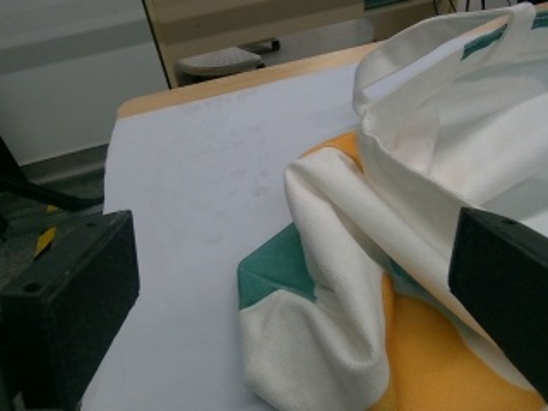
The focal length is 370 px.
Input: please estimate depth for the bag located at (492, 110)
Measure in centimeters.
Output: Estimated at 25.2 centimeters.
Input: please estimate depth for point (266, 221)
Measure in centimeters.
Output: Estimated at 25.1 centimeters.
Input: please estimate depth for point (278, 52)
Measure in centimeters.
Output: Estimated at 201.4 centimeters.
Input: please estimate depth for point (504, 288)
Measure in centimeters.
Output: Estimated at 8.1 centimeters.
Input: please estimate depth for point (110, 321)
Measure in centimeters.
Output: Estimated at 7.9 centimeters.
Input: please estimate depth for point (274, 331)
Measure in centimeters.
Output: Estimated at 16.7 centimeters.
